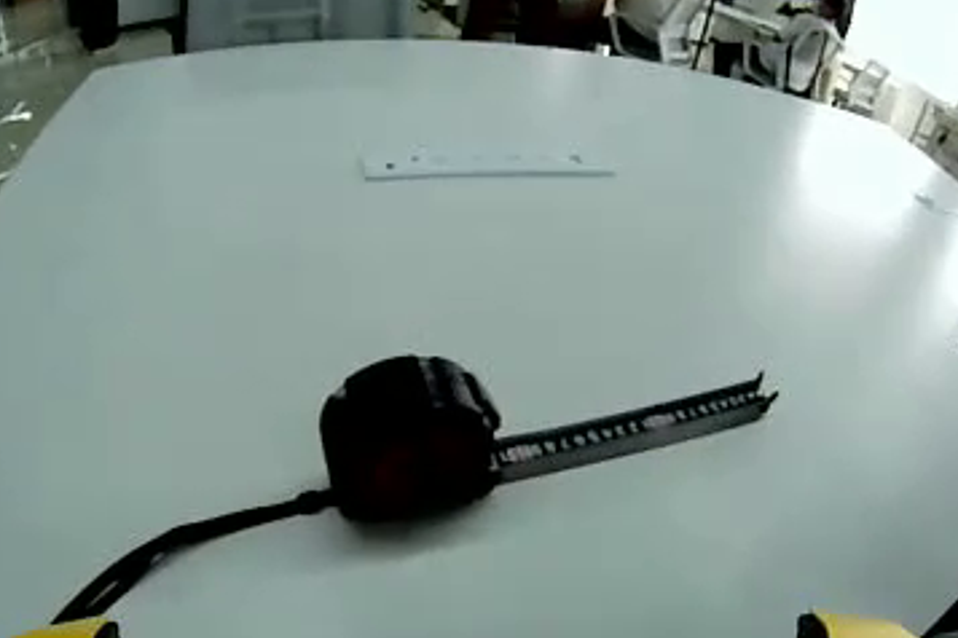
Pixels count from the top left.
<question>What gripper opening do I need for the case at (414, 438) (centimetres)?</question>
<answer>Somewhere near 8.9 centimetres.</answer>
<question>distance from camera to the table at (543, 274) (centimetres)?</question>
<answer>The table at (543, 274) sits about 45.2 centimetres away.</answer>
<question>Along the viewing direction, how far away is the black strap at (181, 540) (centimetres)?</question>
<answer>Maybe 25.2 centimetres.</answer>
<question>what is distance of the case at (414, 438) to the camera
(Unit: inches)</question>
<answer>About 10.1 inches.</answer>
